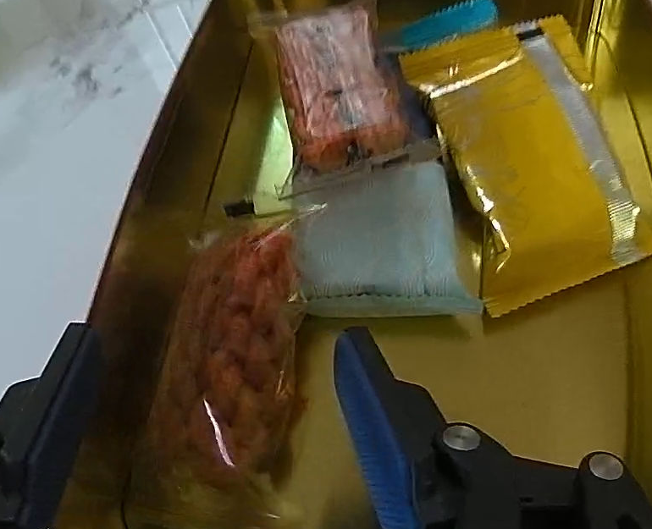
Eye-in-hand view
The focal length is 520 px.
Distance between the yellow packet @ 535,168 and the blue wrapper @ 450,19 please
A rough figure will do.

about 3in

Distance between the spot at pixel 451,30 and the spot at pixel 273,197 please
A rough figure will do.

about 4in

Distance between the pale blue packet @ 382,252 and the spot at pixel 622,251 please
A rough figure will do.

about 3in

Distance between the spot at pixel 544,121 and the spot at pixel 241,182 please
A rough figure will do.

about 5in

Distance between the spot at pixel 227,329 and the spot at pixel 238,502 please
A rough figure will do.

about 2in

